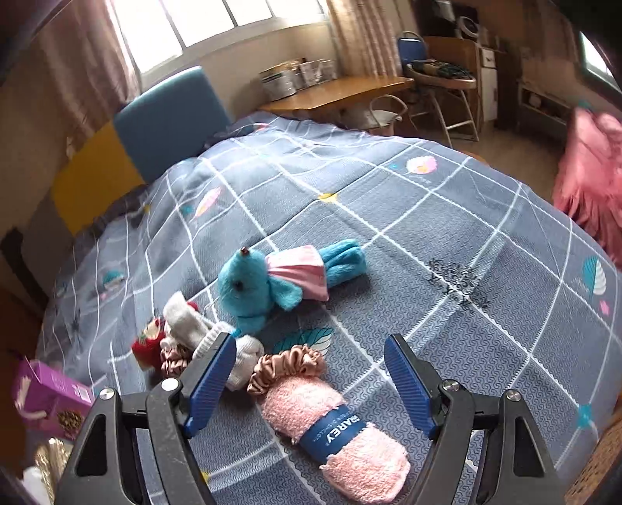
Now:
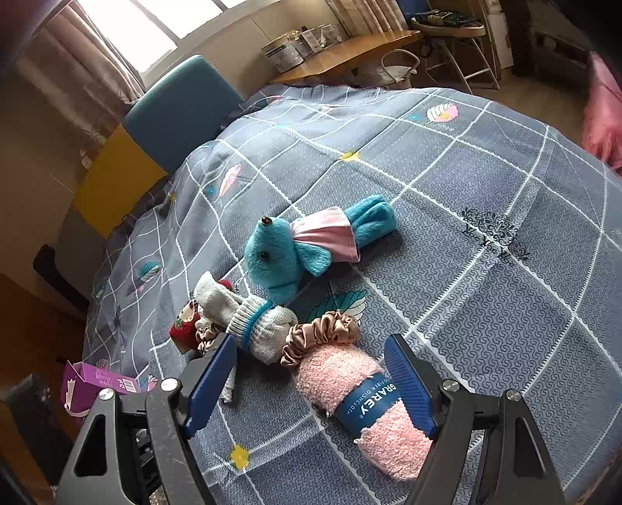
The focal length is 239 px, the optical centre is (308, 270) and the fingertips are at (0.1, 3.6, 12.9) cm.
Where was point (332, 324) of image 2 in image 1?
[300, 358]
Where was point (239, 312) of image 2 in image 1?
[209, 337]
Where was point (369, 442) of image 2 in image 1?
[335, 468]
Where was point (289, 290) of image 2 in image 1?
[257, 321]
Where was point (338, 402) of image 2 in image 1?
[304, 430]
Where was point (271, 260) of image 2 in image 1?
[244, 290]
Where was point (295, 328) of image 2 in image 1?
[264, 358]
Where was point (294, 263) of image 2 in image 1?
[265, 296]
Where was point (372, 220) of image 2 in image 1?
[344, 262]
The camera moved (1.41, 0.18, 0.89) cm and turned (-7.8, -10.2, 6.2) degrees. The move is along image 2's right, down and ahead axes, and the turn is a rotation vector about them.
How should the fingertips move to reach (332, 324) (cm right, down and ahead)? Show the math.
Match in image 1: (300, 358)
Lens distortion: small
Without the rotation = (300, 358) rotated by (7.8, 10.2, -6.2) degrees = (350, 322)
Shift in x = 350 − 332 = 18 px
Pixels from centre = 350 − 308 = 42 px
Depth = (focal length × move right − pixels from centre × move ahead) / shift = (239 × 1.41 − 42 × 0.89) / 18 = (336.99 − 37.38) / 18 = 299.61 / 18 = 16.6 cm
Right of the camera = (x − centre x) × depth / focal length = (332 − 308) × 16.6 / 239 = 1.7 cm
Down from the camera = (y − centre y) × depth / focal length = (324 − 270) × 16.6 / 239 = 3.8 cm
From the fingertips = (right, down, depth) − fingertips = (1.7, 3.8, 16.6) − (0.1, 3.6, 12.9) = (1.6, 0.2, 3.7) cm
If I closed now, would that point be between the fingertips? no
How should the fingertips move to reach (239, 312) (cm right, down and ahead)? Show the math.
Match in image 1: (209, 337)
Lens distortion: too large to triangulate
Depth by eye ≈ 20.5 cm
Right of the camera ≈ -6.2 cm
Down from the camera ≈ 3.7 cm
From the fingertips = (right, down, depth) − fingertips = (-6.2, 3.7, 20.5) − (0.1, 3.6, 12.9) = (-6.3, 0.1, 7.6) cm
If I closed now, would that point be between the fingertips? no
